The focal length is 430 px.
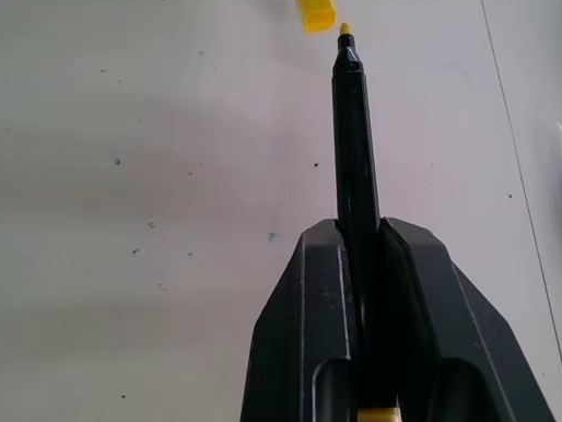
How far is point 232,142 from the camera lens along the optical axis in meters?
0.17

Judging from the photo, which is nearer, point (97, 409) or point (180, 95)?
point (97, 409)

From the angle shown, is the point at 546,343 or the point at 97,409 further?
the point at 546,343

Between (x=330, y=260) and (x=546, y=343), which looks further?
(x=546, y=343)

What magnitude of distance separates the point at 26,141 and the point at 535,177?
33.1cm

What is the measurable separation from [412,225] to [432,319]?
29mm

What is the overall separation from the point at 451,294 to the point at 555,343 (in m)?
0.28

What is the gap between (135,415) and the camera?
0.12 meters

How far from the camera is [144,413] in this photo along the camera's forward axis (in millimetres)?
125

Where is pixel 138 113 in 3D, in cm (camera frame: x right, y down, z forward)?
(-5.0, -3.4, 15.3)

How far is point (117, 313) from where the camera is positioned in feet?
0.42

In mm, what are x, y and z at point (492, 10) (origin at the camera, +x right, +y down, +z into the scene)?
(173, -164, 345)

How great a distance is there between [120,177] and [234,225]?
1.68 inches

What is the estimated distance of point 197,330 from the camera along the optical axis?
14.0cm

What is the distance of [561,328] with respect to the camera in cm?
28.8

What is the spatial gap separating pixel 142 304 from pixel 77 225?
3.1 cm

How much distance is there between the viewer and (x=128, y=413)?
0.12 m

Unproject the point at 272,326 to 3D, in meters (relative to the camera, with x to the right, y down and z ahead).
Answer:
(-0.001, 0.018, 0.065)

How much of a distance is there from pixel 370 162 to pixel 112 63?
0.10m

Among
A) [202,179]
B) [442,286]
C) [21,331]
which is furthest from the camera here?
[202,179]

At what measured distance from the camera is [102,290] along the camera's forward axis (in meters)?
0.13

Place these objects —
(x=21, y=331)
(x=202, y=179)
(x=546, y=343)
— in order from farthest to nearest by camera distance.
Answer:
1. (x=546, y=343)
2. (x=202, y=179)
3. (x=21, y=331)

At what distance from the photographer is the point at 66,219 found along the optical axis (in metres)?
0.13
